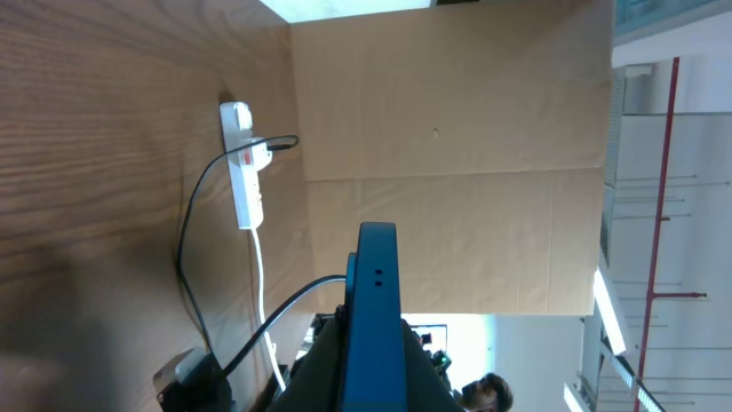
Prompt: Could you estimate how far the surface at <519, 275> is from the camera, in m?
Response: ~0.986m.

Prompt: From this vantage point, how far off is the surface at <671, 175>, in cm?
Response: ~257.3cm.

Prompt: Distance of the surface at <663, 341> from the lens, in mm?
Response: ~2842mm.

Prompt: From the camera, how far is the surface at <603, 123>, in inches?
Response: ~34.0in.

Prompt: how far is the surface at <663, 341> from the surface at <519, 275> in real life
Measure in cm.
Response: ~277.9cm.

